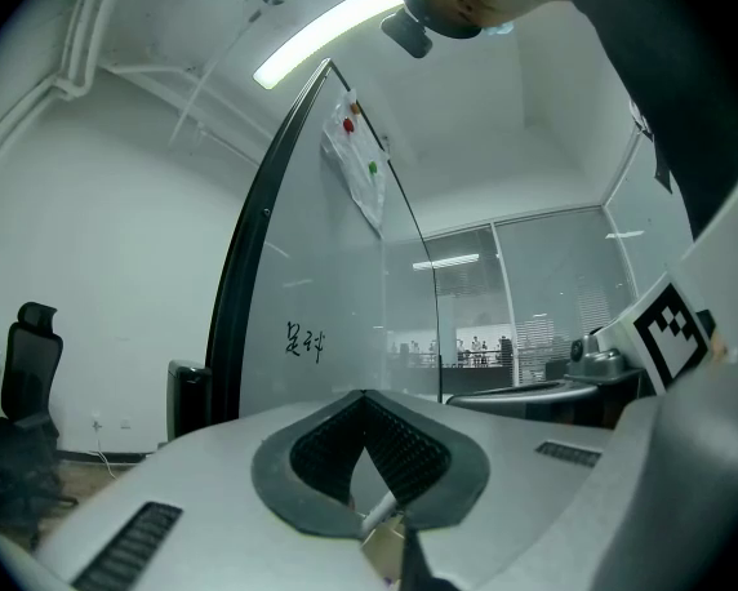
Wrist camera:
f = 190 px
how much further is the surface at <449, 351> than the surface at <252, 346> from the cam 1529 mm
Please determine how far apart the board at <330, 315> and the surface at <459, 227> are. 2051 mm
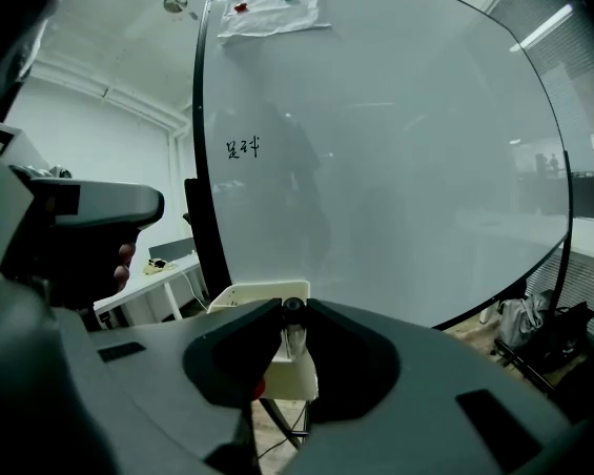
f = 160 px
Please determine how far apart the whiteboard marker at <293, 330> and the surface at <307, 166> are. 174 mm
